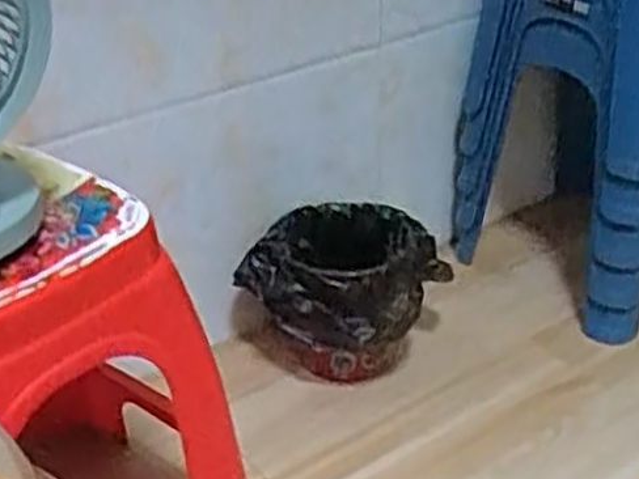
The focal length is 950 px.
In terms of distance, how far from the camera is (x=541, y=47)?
1305 millimetres

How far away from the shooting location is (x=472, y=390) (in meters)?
1.259

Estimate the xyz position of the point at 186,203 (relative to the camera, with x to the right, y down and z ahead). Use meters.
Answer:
(-0.171, -0.046, 1.235)

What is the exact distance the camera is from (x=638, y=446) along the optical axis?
45.94 inches

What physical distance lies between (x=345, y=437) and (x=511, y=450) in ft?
0.703

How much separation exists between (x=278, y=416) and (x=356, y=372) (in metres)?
0.127

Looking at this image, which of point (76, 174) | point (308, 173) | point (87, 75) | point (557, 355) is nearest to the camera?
point (76, 174)

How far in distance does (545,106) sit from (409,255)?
0.331 meters

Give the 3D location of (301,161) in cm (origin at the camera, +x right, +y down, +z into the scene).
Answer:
(-2.7, -12.0, 148.1)

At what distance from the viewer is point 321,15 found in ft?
3.857

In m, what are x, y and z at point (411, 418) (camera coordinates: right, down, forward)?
(0.120, 0.233, 1.223)

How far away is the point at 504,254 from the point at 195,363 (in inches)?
29.53

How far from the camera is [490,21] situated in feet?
4.444

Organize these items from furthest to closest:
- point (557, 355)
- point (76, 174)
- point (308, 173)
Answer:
point (308, 173), point (557, 355), point (76, 174)

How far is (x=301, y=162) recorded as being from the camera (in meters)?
1.482

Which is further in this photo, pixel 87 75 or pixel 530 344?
pixel 530 344

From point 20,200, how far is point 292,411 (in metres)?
0.628

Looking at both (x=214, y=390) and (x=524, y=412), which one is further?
(x=524, y=412)

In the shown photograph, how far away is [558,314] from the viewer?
1.353m

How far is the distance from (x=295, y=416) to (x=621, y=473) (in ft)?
1.417

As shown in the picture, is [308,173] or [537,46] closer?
[537,46]

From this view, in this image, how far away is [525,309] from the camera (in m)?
1.372

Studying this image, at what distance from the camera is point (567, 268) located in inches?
54.66
